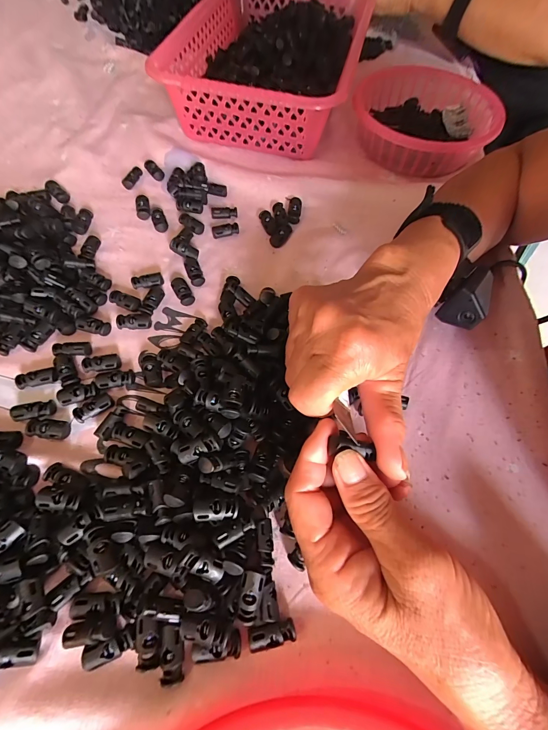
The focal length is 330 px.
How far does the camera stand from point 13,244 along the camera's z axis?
297 millimetres

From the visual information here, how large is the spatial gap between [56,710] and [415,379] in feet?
1.008

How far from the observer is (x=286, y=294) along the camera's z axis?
0.987 ft

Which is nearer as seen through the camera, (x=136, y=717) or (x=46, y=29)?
(x=136, y=717)

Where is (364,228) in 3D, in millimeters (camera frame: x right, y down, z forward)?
(96, -146, 350)

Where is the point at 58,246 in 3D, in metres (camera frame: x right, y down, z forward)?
(-0.209, -0.115, 0.321)

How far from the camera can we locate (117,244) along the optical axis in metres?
0.334

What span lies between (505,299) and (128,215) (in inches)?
15.44

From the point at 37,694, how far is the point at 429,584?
215mm

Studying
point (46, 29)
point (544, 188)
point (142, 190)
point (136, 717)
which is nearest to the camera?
point (136, 717)

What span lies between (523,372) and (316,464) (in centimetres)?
22.1

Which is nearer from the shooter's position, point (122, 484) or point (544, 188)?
point (122, 484)

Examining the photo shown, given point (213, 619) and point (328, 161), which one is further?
point (328, 161)

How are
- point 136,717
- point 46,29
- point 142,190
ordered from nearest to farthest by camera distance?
1. point 136,717
2. point 142,190
3. point 46,29

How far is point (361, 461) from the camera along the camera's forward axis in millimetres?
173

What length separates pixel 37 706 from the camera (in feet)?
0.568

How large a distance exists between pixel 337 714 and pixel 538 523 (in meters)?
0.177

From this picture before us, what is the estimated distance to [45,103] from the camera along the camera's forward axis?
1.433 feet

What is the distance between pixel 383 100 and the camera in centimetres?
42.6

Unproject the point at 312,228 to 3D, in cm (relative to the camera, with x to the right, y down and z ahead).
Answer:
(4.1, -14.4, 34.7)

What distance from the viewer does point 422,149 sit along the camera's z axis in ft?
1.142

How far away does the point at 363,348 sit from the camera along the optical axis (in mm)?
174

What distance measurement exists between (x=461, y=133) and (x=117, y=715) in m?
0.602
